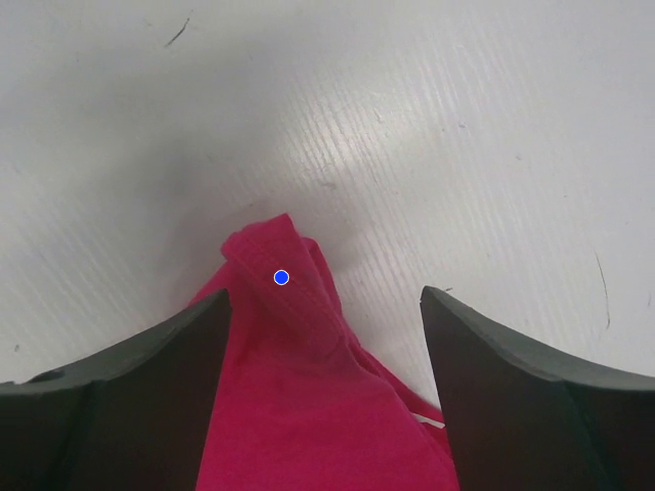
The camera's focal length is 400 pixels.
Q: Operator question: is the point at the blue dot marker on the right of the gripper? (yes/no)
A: No
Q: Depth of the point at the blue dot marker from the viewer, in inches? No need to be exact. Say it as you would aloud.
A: Six inches
